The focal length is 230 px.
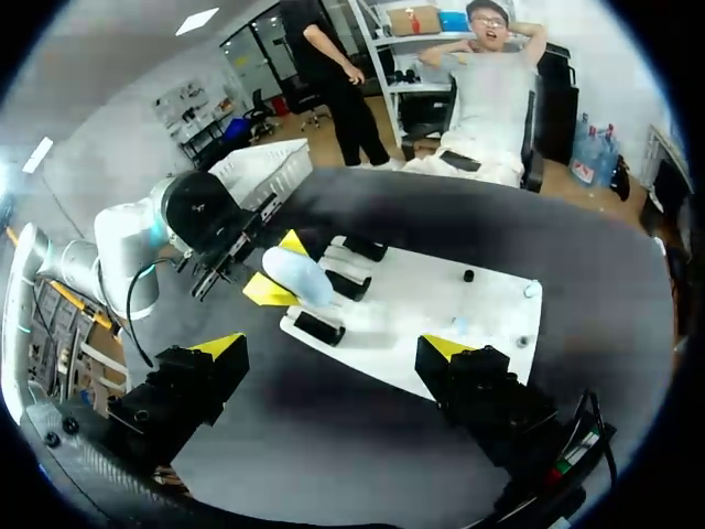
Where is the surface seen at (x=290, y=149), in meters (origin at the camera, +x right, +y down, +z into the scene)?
(-0.121, -0.262, 0.514)

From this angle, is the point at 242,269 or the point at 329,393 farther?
the point at 329,393

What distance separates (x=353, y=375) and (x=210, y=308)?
275 mm

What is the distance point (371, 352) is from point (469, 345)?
4.09 inches

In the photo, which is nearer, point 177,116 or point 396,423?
point 396,423

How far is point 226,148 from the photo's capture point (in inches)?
118.79

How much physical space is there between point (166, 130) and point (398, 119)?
3577 mm

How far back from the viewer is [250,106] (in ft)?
12.464

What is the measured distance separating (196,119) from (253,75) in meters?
1.681

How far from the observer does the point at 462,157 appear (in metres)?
0.742

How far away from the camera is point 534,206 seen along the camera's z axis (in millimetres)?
266

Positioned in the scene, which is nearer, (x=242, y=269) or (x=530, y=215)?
(x=242, y=269)

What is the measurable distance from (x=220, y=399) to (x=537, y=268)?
333 mm

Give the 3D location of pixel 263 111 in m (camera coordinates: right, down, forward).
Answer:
(-1.322, -2.525, 3.321)

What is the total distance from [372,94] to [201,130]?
277.2cm

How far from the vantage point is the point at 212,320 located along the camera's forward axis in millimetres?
340

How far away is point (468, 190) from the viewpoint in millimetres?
332

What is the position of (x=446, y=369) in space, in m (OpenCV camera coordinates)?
(0.039, 0.041, 0.073)

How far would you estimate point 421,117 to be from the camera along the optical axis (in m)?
1.555

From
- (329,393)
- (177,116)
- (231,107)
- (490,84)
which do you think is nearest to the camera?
(329,393)

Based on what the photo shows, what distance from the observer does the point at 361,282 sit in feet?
0.944

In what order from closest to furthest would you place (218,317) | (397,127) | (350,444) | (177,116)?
1. (350,444)
2. (218,317)
3. (397,127)
4. (177,116)

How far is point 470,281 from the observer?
236mm
